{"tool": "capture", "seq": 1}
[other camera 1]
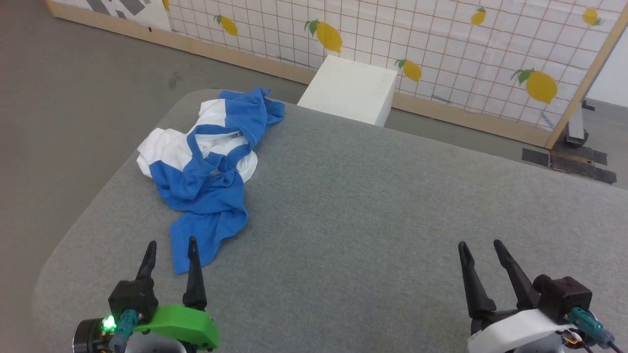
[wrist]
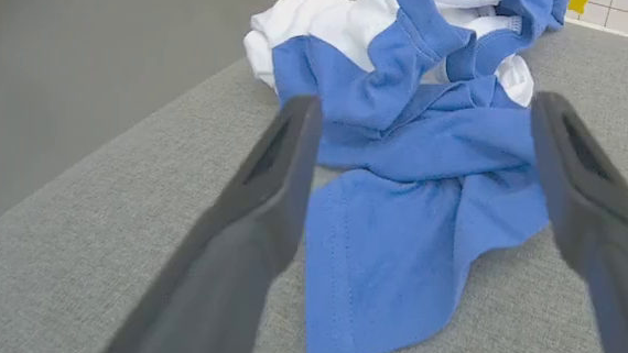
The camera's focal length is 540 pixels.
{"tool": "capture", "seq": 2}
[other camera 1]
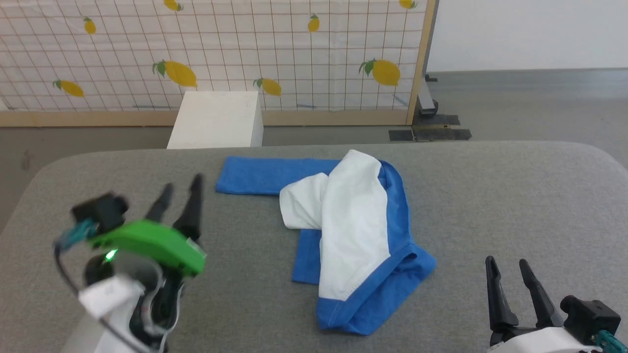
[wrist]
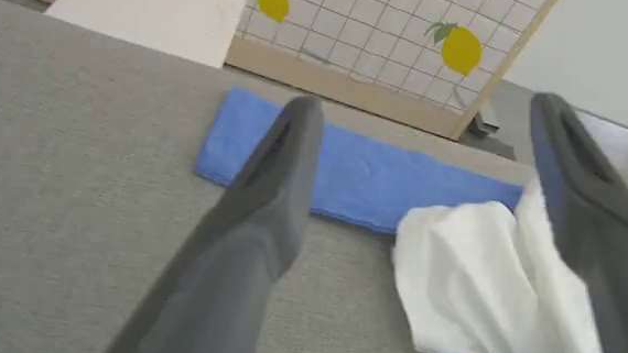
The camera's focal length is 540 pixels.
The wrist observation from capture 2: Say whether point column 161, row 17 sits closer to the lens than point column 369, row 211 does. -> no
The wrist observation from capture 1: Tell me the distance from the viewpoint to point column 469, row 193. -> From the look of it, point column 469, row 193 is 27.0 cm from the camera.
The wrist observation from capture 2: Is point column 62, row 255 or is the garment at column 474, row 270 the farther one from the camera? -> Between point column 62, row 255 and the garment at column 474, row 270, the greater distance from the camera belongs to the garment at column 474, row 270.
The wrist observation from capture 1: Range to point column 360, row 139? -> Point column 360, row 139 sits 31.7 cm from the camera.
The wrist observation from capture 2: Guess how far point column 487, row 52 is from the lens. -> Point column 487, row 52 has a depth from the camera of 93.0 cm.
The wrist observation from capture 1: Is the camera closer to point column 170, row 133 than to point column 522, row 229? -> no
